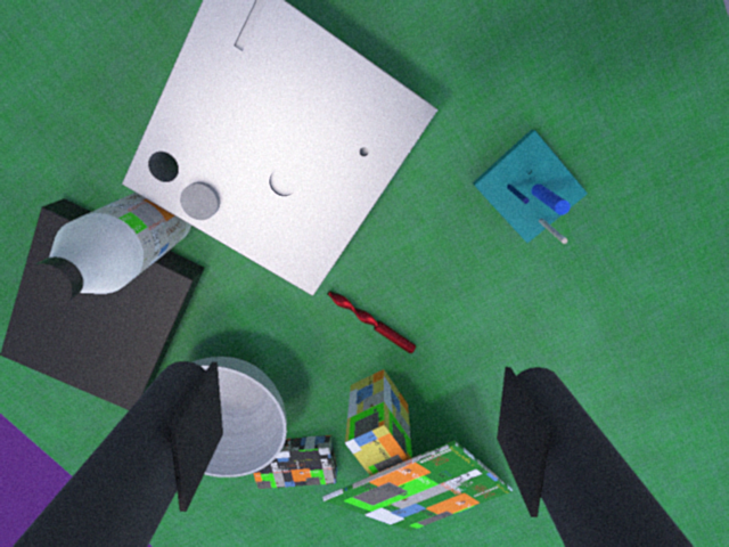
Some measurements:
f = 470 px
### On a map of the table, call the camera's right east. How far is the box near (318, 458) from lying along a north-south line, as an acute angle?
79°

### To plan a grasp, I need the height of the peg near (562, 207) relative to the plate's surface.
2.5 inches

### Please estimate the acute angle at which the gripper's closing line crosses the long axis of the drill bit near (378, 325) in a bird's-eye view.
36°

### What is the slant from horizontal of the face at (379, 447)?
0°

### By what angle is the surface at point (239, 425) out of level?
51°

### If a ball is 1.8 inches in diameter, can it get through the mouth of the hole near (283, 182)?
No

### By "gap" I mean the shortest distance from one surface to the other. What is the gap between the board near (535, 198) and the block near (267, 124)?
2.9 inches

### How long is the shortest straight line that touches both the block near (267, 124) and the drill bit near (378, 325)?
0.9 inches

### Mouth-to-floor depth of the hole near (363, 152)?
0.4 inches

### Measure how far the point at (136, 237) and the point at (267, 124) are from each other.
5.2 inches

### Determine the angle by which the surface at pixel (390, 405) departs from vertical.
0°

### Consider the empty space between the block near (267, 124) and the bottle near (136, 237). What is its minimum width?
0.3 inches

